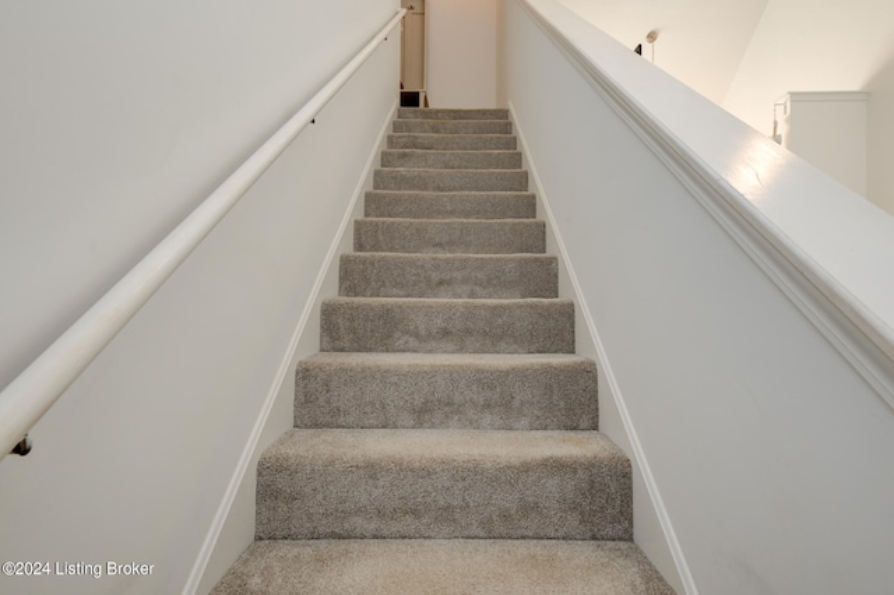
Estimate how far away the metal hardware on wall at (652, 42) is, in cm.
463.7
